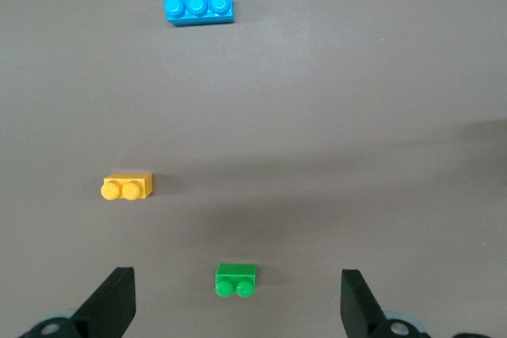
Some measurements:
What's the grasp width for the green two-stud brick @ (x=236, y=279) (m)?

0.063 m.

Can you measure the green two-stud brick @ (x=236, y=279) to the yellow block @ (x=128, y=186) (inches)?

8.7 in.

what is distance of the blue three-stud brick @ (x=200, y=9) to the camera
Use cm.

48.3 cm.

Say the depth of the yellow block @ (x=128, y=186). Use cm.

51.9 cm.

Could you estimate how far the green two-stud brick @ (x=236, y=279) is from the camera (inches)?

21.8 in.

